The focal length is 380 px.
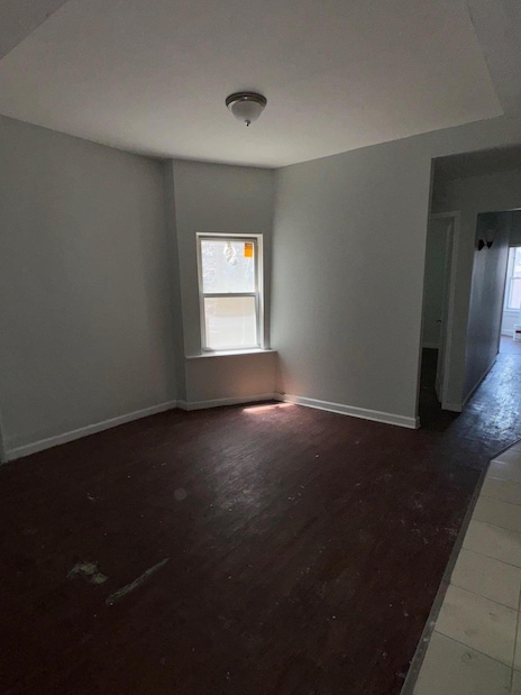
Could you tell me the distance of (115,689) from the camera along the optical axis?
4.34 feet

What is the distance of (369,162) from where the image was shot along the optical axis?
12.2 feet

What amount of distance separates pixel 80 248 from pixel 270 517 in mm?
2850

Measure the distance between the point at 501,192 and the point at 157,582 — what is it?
445 centimetres

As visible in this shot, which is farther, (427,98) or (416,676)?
(427,98)

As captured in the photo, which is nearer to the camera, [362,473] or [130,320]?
[362,473]

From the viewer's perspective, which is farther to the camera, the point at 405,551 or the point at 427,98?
the point at 427,98

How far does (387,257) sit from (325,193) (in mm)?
973

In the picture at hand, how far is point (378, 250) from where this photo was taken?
377 centimetres

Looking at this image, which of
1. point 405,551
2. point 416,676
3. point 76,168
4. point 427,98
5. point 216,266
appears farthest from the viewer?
point 216,266

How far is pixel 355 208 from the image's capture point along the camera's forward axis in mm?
3865

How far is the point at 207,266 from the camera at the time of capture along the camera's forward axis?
14.3ft

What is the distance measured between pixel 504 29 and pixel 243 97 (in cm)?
146

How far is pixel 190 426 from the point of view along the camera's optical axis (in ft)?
12.9

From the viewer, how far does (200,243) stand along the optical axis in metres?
4.32

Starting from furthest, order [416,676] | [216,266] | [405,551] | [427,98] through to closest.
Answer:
[216,266], [427,98], [405,551], [416,676]

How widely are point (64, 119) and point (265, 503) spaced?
323 cm

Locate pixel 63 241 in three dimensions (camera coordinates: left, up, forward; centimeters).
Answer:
(171, 90, 342)

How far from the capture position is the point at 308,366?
4430 mm

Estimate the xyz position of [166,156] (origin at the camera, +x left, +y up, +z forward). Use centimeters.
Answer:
(93, 189, 396)

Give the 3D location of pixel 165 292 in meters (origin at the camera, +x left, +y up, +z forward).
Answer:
(1.05, 0.59, 4.31)

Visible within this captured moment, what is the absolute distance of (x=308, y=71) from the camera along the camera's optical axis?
7.51ft

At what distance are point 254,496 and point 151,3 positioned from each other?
2.68 m
